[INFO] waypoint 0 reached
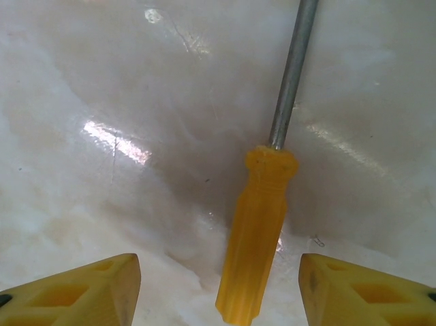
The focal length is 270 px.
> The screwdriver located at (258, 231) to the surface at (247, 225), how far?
About 0.4 centimeters
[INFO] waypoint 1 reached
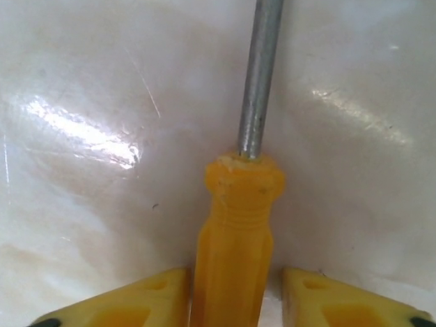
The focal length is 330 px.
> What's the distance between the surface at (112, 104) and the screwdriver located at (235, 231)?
About 4.0 centimeters
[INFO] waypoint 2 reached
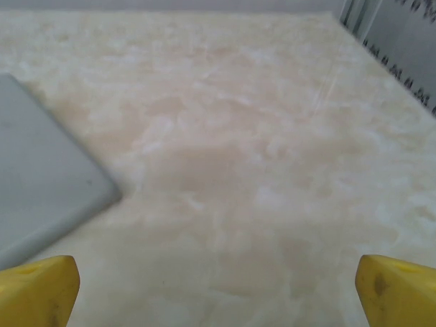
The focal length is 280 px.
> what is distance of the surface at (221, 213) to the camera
About 18.2 centimeters
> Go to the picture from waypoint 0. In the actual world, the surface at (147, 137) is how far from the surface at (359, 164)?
About 7.8 centimeters
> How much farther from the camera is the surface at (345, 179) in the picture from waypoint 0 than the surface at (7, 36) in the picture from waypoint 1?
2.4 centimeters
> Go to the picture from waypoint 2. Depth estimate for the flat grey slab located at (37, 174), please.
About 17.2 centimeters
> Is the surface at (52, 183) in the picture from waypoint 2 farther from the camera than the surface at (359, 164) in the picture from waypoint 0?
Yes
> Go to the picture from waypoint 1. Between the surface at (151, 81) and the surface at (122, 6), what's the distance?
About 1.6 centimeters
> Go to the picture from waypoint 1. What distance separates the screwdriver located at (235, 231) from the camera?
About 7.4 centimeters
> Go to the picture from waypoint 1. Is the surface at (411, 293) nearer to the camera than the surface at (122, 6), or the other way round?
The surface at (122, 6)
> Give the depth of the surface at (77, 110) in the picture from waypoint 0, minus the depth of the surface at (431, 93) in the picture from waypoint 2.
-24.6 centimeters
